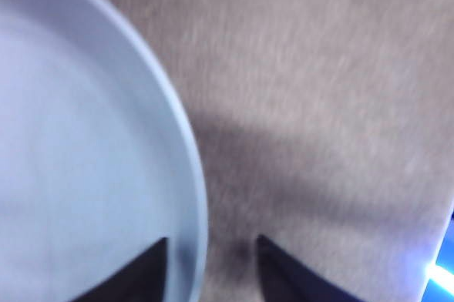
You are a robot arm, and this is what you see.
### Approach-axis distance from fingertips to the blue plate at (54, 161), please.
Close to 1.4 inches.

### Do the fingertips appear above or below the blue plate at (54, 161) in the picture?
In the picture, the fingertips are below the blue plate at (54, 161).

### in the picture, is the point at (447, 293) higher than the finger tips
No.

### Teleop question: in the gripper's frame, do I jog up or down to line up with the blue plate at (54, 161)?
Shift up.

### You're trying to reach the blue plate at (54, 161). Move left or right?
I'd say left.

